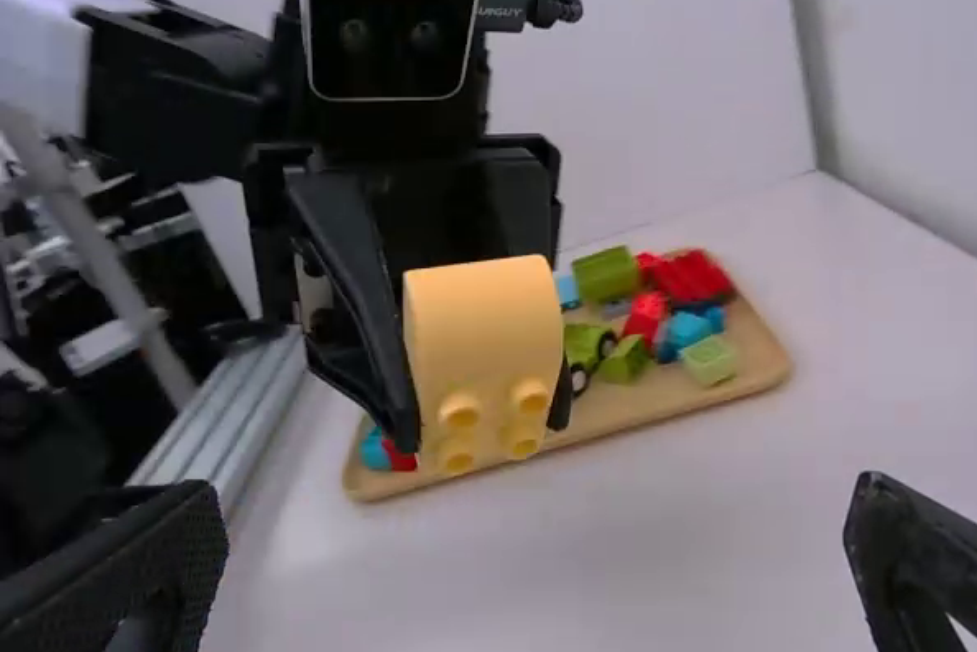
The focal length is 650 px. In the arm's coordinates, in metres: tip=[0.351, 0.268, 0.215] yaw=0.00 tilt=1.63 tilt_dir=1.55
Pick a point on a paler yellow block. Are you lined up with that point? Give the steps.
Paler yellow block: pixel (481, 321)
Where the gripper would land if lowered straight down: below the image
Error right in the image ≈ -0.007 m
Error up in the image ≈ 0.045 m
Image right, in the arm's axes = (cos(yaw), sin(yaw)) = (cos(0.00), sin(0.00)) = (1.000, 0.000)
Image up, in the arm's axes = (-sin(yaw), cos(yaw)) = (0.000, 1.000)
Move = error right * image right + error up * image up = -0.007 * (1.000, 0.000) + 0.045 * (0.000, 1.000) = (-0.007, 0.045) m
Goal = tip + move = (0.351, 0.268) + (-0.007, 0.045) = (0.344, 0.313) m
Length of the move = sqrt((-0.007)^2 + 0.045^2) = 0.046 m
Lined up (within 0.02 m)? 0.046 >= 0.02, so no
